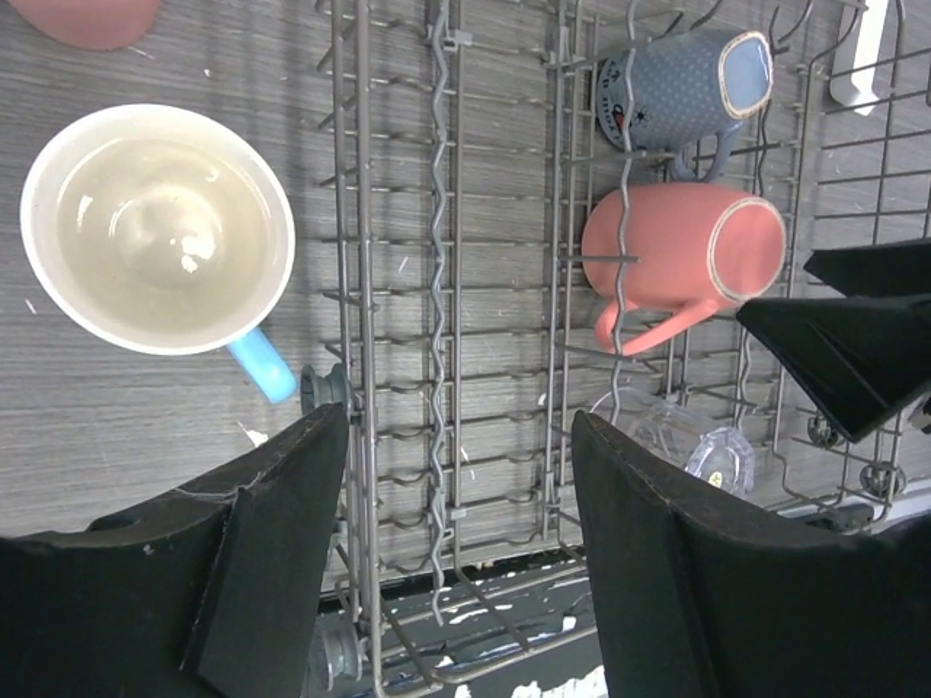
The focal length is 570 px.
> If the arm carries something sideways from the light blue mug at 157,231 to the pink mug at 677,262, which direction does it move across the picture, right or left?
Right
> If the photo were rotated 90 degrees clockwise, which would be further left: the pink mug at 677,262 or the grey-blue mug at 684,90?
The pink mug
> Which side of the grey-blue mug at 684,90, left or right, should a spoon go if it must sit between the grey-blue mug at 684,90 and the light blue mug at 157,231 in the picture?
Left
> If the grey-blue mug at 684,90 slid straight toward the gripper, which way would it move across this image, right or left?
Left
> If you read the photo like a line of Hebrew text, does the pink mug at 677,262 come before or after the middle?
Before
